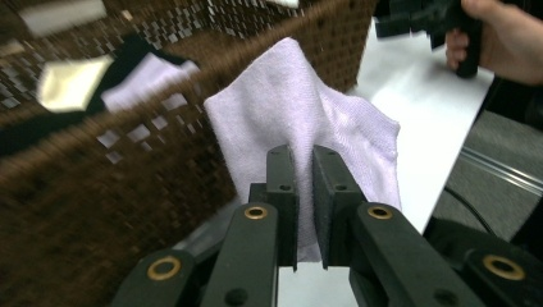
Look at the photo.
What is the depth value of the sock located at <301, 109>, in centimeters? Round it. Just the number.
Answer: 10
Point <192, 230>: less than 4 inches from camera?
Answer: No
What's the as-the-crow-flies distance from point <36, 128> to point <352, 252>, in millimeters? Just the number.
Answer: 301
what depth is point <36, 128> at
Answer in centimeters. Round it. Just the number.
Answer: 25
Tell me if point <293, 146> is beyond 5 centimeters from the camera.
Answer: Yes
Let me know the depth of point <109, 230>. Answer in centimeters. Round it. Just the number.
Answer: 14
